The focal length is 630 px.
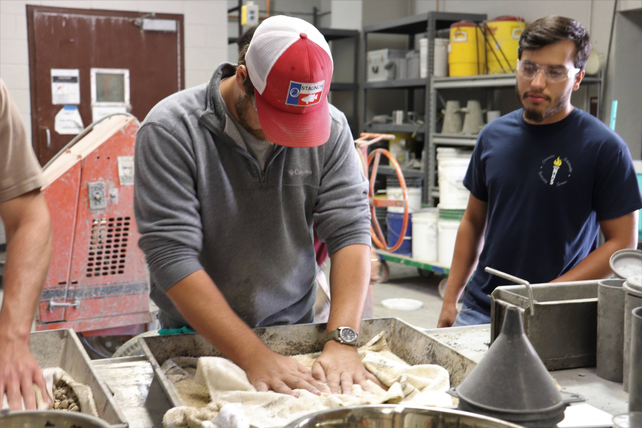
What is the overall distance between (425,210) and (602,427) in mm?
4575

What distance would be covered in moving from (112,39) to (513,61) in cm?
354

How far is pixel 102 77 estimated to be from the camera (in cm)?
575

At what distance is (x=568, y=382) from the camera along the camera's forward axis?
1.40m

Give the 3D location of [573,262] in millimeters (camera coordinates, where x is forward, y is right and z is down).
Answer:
(2098, 837, 160)

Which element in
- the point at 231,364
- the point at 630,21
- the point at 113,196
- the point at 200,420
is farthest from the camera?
the point at 630,21

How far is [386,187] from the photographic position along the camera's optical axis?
6.95 m

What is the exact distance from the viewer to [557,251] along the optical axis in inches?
81.5

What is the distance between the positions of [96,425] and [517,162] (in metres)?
1.71

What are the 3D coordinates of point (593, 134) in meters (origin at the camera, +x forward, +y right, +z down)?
(2.06, 0.89, -0.26)

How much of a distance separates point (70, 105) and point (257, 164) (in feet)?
15.4

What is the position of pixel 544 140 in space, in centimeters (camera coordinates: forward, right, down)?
(215, 76, -25)

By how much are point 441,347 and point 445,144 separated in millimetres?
4744

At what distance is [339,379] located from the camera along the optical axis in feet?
4.48

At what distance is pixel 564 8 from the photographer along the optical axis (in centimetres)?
558

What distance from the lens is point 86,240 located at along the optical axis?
3143 mm

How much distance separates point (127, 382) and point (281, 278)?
46 cm

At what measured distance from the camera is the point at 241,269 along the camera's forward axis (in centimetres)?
160

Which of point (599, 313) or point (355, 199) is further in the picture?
point (355, 199)

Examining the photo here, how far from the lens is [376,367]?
1.44m

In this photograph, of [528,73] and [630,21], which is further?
[630,21]

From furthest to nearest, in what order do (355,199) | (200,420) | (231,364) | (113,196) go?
(113,196) → (355,199) → (231,364) → (200,420)
